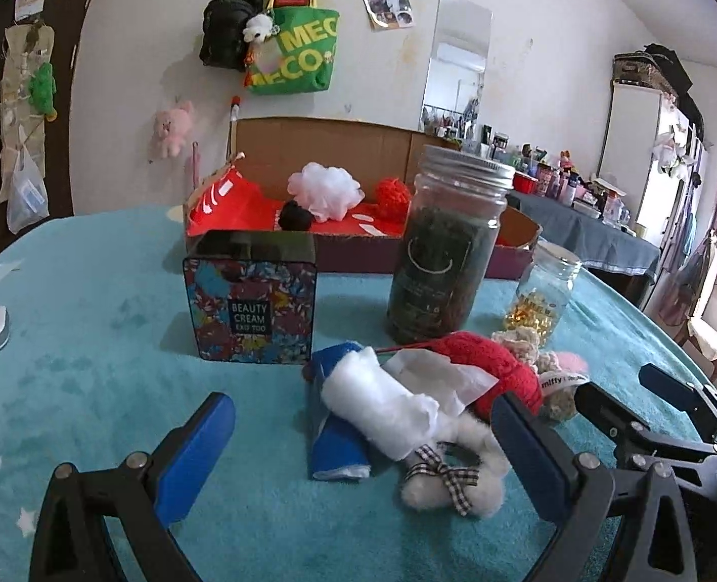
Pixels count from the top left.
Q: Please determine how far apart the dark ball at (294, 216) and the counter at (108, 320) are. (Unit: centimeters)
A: I'd say 22.5 centimeters.
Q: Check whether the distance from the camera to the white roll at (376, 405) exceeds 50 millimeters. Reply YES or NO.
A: YES
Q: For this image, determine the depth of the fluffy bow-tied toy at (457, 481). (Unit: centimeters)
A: The fluffy bow-tied toy at (457, 481) sits about 10.3 centimeters away.
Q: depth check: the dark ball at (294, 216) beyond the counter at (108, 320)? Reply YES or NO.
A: YES
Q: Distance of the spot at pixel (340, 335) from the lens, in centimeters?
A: 20.5 centimeters from the camera.
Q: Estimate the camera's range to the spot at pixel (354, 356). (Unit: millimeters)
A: 130 millimeters.
